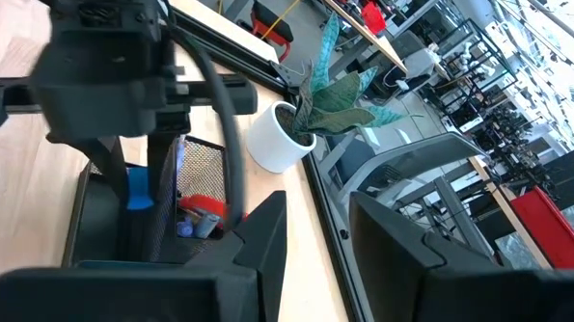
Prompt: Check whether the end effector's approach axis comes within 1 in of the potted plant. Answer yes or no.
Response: no

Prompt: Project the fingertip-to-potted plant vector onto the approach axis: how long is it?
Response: 12.1 in

